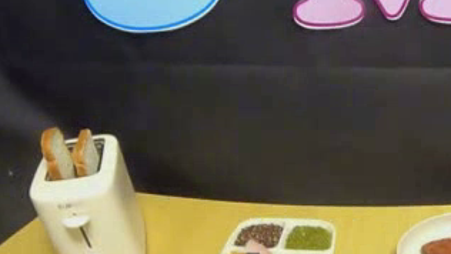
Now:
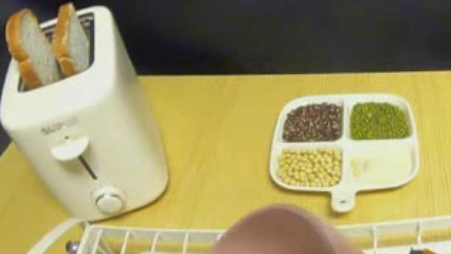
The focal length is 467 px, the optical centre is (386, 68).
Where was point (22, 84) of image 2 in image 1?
[47, 176]
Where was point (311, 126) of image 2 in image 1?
[257, 237]
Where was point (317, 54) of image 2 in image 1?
[275, 189]
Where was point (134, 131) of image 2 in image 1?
[123, 218]
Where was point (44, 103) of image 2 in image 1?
[62, 189]
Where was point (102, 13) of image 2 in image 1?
[110, 139]
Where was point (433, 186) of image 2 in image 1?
out of view
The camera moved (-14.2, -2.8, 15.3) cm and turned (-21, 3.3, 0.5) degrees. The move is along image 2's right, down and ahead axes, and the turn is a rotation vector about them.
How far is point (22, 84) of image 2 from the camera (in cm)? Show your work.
Match in image 1: (47, 176)
Lens distortion: too large to triangulate
Depth ≈ 33.8 cm
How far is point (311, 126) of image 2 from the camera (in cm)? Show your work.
Match in image 1: (257, 237)
Lens distortion: too large to triangulate
Depth ≈ 51.8 cm
